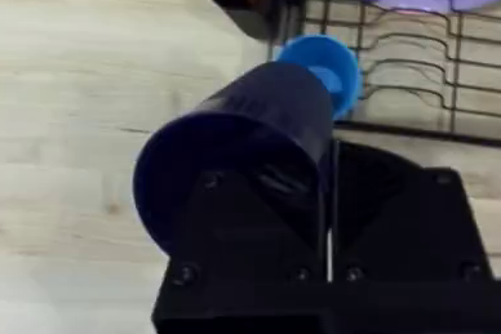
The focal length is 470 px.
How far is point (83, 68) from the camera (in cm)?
51.4
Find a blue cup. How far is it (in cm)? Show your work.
Location: (318, 52)
Edge pixels: (297, 38), (357, 100)
Span in pixels = √((357 − 297)² + (100 − 38)²) = 86 px
Actual span ≈ 7.4 cm
Depth = focal length × actual span ÷ span in pixels = 470 × 7.4 ÷ 86 = 40.4 cm
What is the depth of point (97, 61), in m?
0.516
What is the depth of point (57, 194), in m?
0.494
